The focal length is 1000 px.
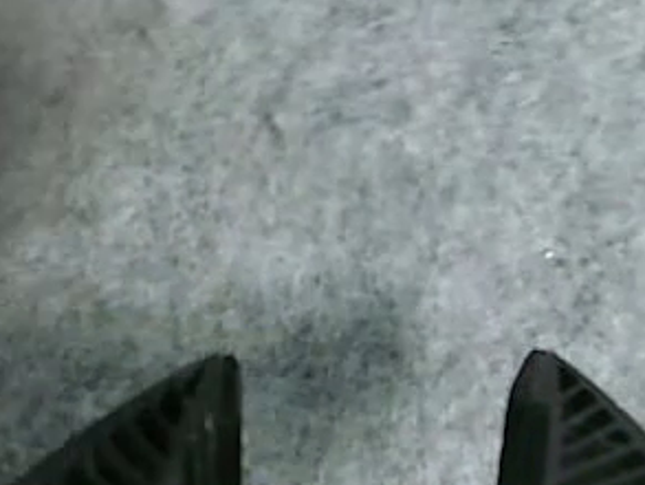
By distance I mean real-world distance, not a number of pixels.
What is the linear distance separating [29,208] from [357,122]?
5.2cm

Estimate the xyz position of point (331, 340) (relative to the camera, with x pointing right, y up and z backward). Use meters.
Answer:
(0.001, -0.015, -0.150)

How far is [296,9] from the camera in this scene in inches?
6.04

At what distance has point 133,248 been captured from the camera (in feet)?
0.499

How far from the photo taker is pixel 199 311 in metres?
0.151

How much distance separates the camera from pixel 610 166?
0.150 meters

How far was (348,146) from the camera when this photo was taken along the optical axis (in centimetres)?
15.2

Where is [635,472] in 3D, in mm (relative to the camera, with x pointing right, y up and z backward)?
(32, -23, -103)

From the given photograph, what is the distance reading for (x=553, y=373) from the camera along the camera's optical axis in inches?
4.75

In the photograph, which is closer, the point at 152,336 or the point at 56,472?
the point at 56,472

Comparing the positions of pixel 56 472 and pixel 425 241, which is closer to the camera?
pixel 56 472

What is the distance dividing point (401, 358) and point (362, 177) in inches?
1.09

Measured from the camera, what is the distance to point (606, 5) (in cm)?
15.2

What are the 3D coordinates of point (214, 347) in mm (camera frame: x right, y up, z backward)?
(-16, -16, -151)

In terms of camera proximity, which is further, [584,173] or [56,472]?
[584,173]

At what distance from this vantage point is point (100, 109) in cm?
15.4

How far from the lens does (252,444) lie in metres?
0.150

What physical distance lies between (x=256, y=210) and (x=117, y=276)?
2.3 centimetres

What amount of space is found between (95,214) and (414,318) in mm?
51

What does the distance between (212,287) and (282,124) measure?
27mm

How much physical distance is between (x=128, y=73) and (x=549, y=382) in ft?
0.259
